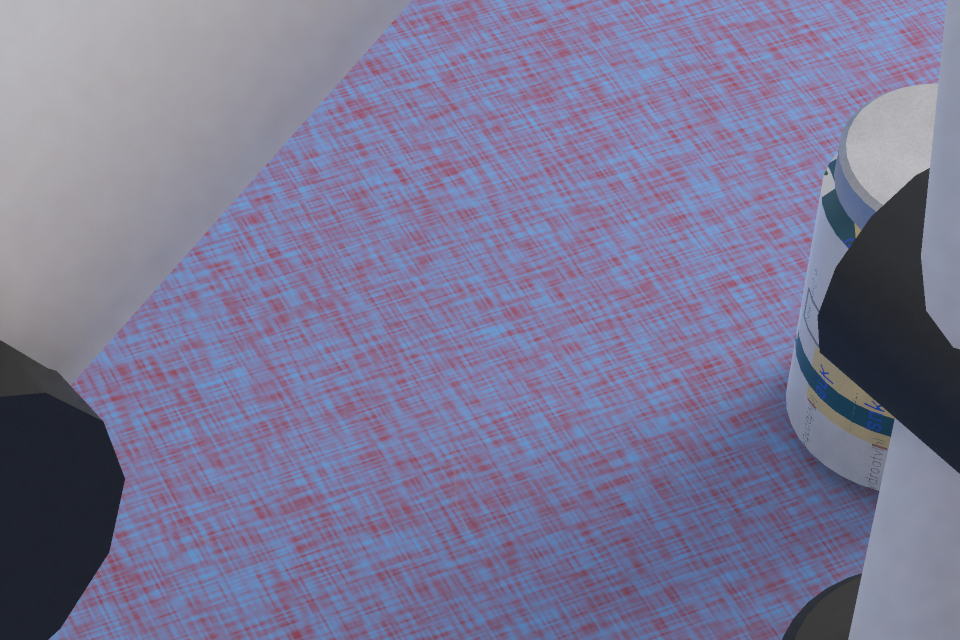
Prompt: Report the depth value at the spot at pixel <259, 184>. In centimeters, please.
Response: around 109.9 cm

Prompt: Report the depth value at the spot at pixel <809, 228>. In centimeters, please.
Response: around 109.7 cm

Prompt: Report the depth value at the spot at pixel <818, 512>. In centimeters, please.
Response: around 100.2 cm

Prompt: Report the depth value at the spot at pixel <34, 249>. In centimeters, please.
Response: around 48.1 cm

Prompt: Report the depth value at the spot at pixel <926, 433>. In centimeters, please.
Response: around 80.0 cm

Prompt: Report the depth value at the spot at pixel <762, 256>. In centimeters, please.
Response: around 108.6 cm

Prompt: How far apart are the spot at pixel <809, 228> and the spot at pixel <926, 433> in real space, point to point? In centimeters, please.
Response: around 30.3 cm

Prompt: Depth of the spot at pixel <234, 77> from the viewer? In centimeters, please.
Response: around 48.5 cm

